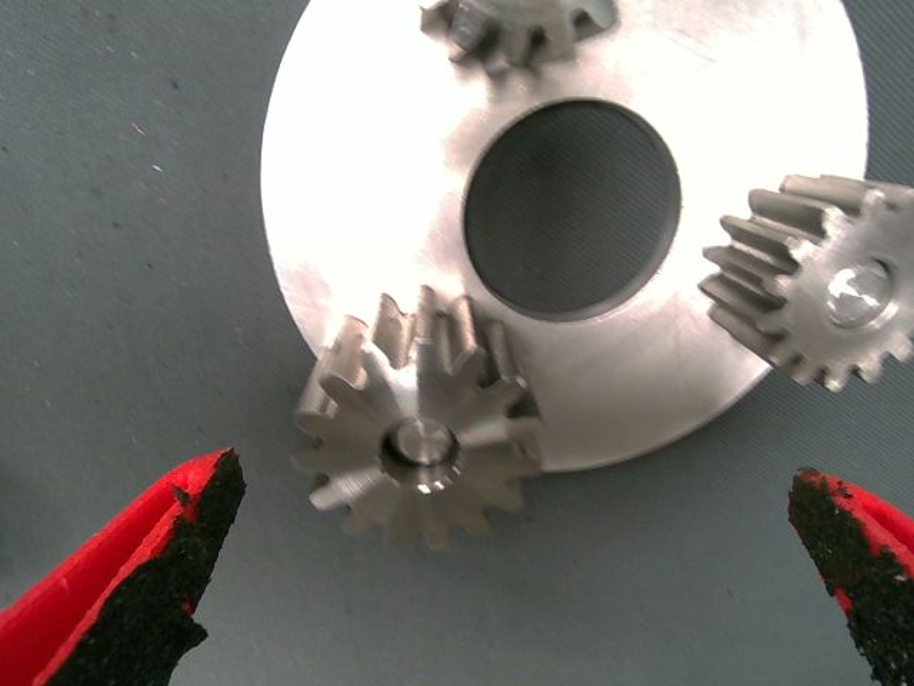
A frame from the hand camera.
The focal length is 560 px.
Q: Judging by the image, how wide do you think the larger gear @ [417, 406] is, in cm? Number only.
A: 4.4
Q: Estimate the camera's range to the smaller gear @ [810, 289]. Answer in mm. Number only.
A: 108
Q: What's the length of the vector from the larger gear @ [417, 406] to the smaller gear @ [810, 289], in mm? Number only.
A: 80
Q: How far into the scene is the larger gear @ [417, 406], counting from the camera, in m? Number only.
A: 0.105
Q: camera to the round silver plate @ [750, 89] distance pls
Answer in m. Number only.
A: 0.121
